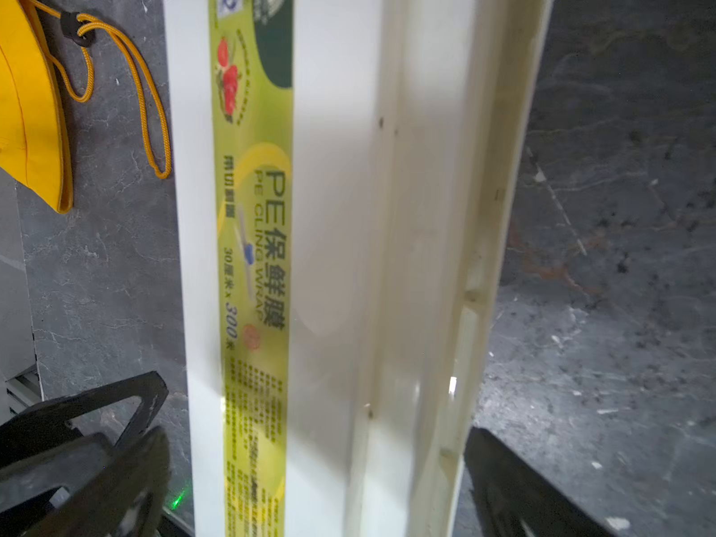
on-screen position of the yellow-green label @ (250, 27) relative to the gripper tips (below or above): above
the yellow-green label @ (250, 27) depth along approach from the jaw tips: 3.0 centimetres
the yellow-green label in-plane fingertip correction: left by 2.0 centimetres, up by 10.5 centimetres
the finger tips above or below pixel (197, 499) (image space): above
